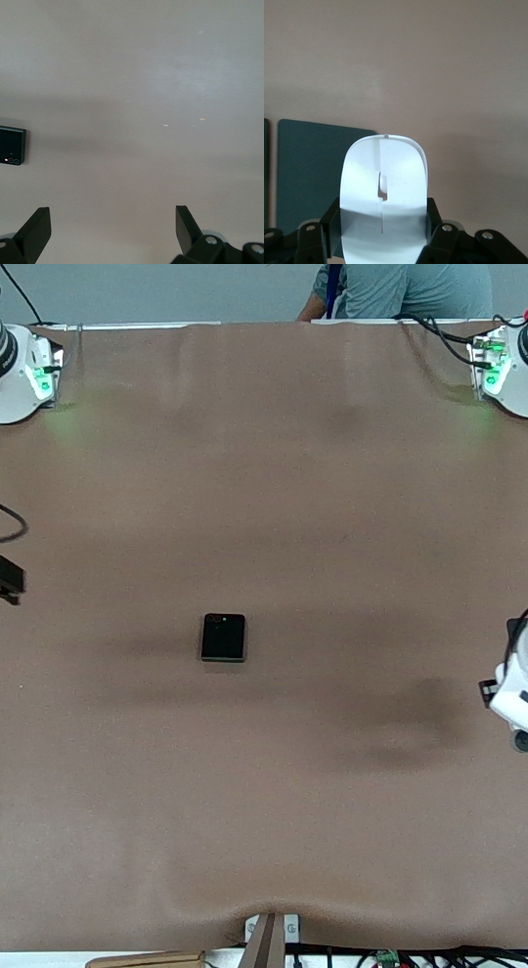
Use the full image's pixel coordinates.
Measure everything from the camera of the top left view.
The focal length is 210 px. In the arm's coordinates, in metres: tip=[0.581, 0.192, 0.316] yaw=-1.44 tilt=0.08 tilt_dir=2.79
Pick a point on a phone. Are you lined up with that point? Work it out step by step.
Phone: at (8, 145)
Spot straight below the gripper: (126, 133)
Offset right in the picture ≈ -0.259 m
Offset up in the picture ≈ -0.021 m
Picture right, in the arm's axes = (cos(yaw), sin(yaw)) = (cos(-1.44), sin(-1.44)) = (0.130, -0.991)
Picture up, in the arm's axes = (-sin(yaw), cos(yaw)) = (0.991, 0.130)
Move = offset right × picture right + offset up × picture up = -0.259 × (0.130, -0.991) + (-0.021) × (0.991, 0.130) = (-0.054, 0.254) m
Target = tip + move = (0.581, 0.192) + (-0.054, 0.254) = (0.527, 0.446) m
Length of the move = √((-0.054)² + 0.254²) = 0.260 m
Lined up (within 0.02 m)? 0.260 ≥ 0.02, so no
